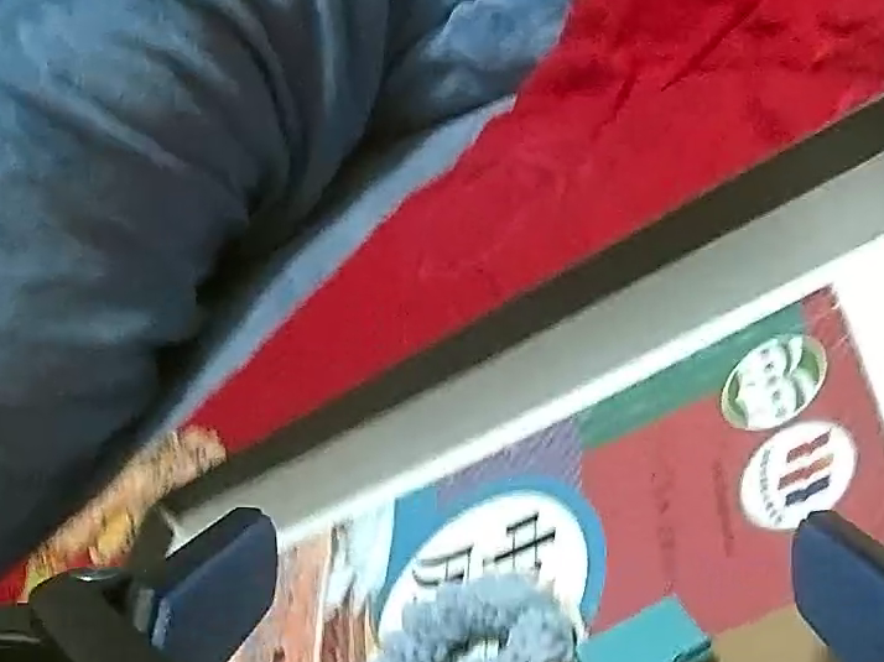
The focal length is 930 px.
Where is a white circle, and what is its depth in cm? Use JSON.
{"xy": [800, 469], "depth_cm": 21.4}
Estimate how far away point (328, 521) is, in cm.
32.4
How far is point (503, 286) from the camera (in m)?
0.400
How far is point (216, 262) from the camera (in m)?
0.645
